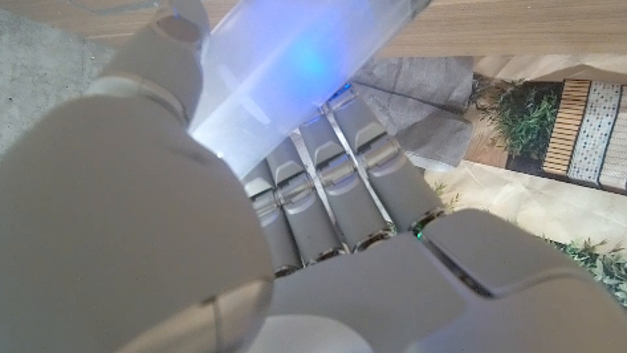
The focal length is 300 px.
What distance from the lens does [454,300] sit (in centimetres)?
5.8

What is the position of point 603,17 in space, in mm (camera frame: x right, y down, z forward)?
(298, -149, 300)

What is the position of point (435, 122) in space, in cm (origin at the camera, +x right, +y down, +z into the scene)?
(20.0, -8.1, 48.3)

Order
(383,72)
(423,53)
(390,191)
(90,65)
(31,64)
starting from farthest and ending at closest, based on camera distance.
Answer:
(90,65)
(31,64)
(383,72)
(423,53)
(390,191)

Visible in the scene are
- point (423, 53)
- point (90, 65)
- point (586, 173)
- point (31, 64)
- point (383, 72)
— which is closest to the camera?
point (586, 173)

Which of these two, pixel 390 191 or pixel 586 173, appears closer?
pixel 390 191

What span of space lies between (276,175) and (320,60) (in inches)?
1.78

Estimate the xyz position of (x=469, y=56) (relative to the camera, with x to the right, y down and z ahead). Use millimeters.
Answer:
(243, -171, 457)

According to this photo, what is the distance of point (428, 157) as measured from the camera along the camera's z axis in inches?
18.70

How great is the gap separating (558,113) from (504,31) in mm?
133

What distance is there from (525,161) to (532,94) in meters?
0.087

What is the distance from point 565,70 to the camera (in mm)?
401

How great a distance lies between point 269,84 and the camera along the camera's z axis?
10.9 cm

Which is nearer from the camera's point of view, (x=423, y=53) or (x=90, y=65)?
(x=423, y=53)

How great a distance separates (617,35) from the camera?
330 millimetres

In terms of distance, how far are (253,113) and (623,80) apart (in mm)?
500

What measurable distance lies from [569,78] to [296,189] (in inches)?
18.39

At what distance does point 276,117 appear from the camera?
0.116 meters

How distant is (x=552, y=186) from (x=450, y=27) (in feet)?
0.788

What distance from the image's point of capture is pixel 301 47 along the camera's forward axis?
103mm

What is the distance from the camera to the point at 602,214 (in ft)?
1.218

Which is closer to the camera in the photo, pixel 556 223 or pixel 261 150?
pixel 261 150

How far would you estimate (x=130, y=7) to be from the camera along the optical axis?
470 mm
